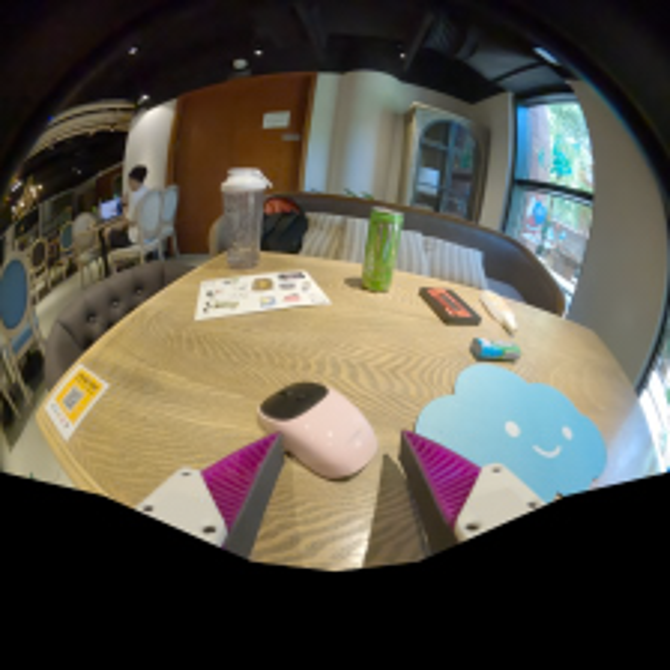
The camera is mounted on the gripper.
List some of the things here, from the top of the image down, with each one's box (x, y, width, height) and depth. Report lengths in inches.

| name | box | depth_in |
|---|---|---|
| white plastic object | [221, 168, 51, 23] | 16.8 |
| white chair | [162, 185, 17, 72] | 92.3 |
| white chair | [108, 188, 57, 84] | 72.7 |
| black backpack | [260, 197, 48, 57] | 52.7 |
| green can | [362, 206, 42, 87] | 16.6 |
| striped cushion | [299, 212, 45, 48] | 52.9 |
| striped cushion | [341, 218, 27, 45] | 48.2 |
| striped cushion | [398, 230, 33, 45] | 47.2 |
| striped cushion | [425, 236, 63, 54] | 47.0 |
| black and red box | [419, 287, 63, 39] | 17.5 |
| white plastic object | [482, 290, 35, 45] | 18.7 |
| blue battery | [470, 338, 50, 24] | 13.0 |
| pink computer mouse | [257, 383, 120, 96] | 7.3 |
| white plastic object | [455, 464, 89, 77] | 2.7 |
| white plastic object | [138, 470, 89, 77] | 2.8 |

